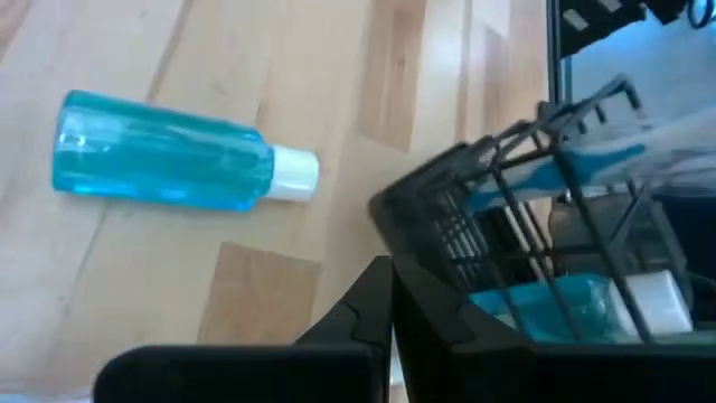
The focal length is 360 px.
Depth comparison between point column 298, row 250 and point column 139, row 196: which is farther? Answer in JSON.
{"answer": "point column 298, row 250"}
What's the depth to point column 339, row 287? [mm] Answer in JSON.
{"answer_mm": 175}
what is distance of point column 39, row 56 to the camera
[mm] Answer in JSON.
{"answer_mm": 130}
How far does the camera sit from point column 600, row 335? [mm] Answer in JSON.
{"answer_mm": 136}
